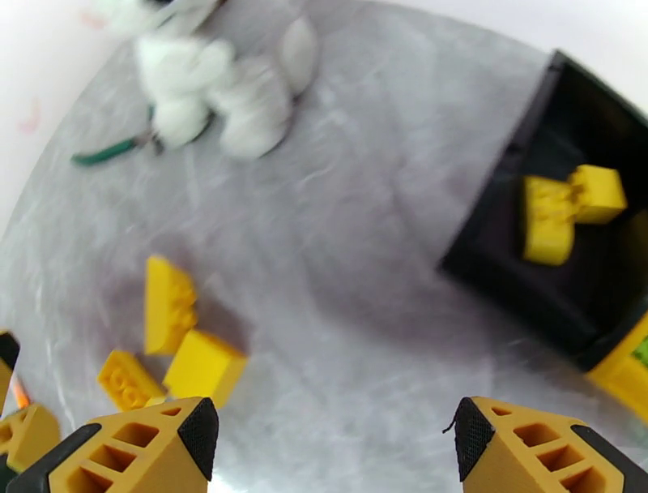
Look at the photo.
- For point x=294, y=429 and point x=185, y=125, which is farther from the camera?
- Point x=185, y=125
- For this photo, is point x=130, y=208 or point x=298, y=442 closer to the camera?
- Point x=298, y=442
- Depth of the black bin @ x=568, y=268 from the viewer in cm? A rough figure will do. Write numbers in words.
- Twenty centimetres
